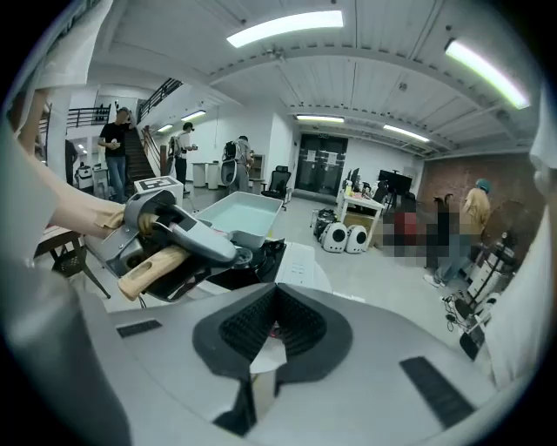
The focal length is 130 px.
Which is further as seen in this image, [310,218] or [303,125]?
[303,125]

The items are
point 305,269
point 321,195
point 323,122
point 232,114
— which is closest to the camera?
point 305,269

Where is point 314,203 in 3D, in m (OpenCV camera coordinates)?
(1.246, -0.597, 4.494)

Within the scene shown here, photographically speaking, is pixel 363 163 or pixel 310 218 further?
pixel 363 163

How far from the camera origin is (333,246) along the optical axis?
5.738ft

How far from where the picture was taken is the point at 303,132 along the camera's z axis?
449.5cm

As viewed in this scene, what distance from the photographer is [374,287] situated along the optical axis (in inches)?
48.07

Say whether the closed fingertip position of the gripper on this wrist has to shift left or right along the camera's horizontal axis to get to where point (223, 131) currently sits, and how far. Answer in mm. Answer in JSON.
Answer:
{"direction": "left", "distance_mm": 1630}

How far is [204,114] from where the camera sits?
3.296 m

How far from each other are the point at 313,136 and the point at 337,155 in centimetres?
117.9

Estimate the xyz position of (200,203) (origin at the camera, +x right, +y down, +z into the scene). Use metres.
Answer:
(-1.750, -0.380, 2.667)

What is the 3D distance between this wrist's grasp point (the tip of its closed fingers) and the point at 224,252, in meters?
0.054

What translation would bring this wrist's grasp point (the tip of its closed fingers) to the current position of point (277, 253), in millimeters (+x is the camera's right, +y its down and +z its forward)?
(2, 41, 254)

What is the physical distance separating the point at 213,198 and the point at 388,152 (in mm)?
5727

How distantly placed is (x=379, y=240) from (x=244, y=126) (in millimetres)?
4153

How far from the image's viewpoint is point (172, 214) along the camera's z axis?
0.121m

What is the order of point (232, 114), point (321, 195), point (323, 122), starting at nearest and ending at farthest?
point (232, 114) → point (323, 122) → point (321, 195)

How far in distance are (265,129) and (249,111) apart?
0.773 meters

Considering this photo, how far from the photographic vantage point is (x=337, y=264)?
156.9 centimetres

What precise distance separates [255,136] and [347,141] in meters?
3.392

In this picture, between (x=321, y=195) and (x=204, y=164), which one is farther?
(x=321, y=195)

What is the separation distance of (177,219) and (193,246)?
1.57 inches

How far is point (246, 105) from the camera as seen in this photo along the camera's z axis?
2.840 meters

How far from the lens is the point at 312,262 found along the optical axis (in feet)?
1.136

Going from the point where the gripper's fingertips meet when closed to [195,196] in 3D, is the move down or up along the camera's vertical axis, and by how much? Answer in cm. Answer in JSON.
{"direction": "up", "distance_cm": 58.1}

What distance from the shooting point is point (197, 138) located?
361.8 cm

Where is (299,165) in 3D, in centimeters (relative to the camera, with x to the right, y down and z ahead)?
(84.2, -224.7, 506.3)
